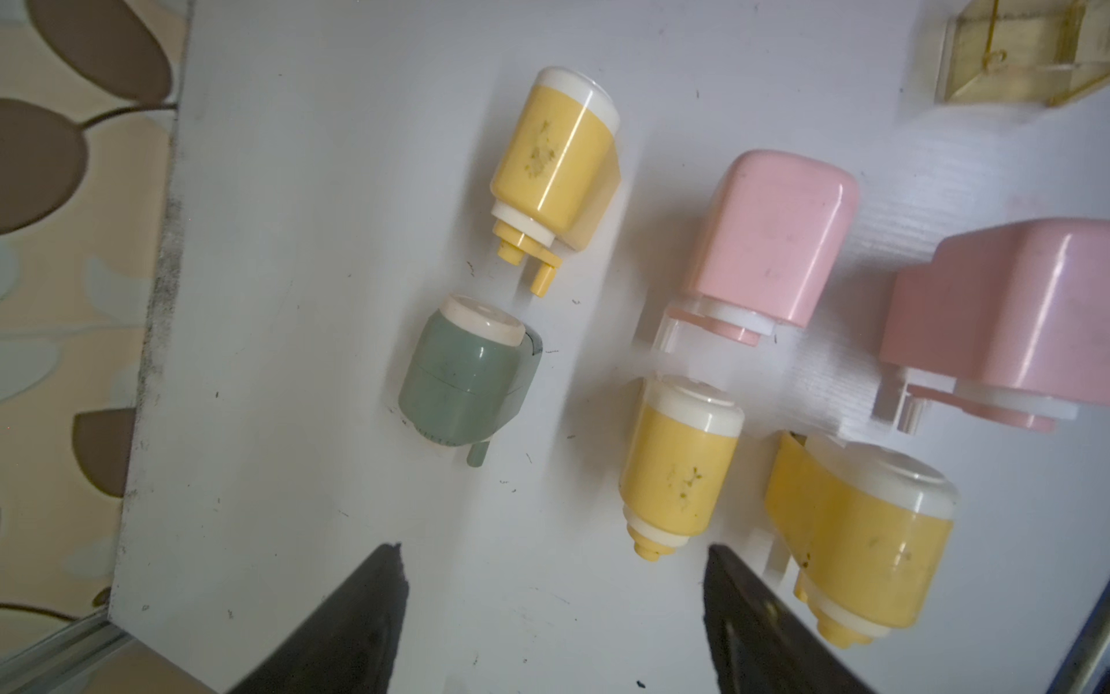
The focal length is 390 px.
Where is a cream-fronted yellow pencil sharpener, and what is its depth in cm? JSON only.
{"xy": [691, 420], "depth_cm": 16.9}
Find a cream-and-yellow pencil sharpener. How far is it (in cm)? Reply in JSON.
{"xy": [861, 507], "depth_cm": 16.1}
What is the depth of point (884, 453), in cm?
17.1
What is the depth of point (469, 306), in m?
0.205
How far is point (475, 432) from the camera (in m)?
0.208
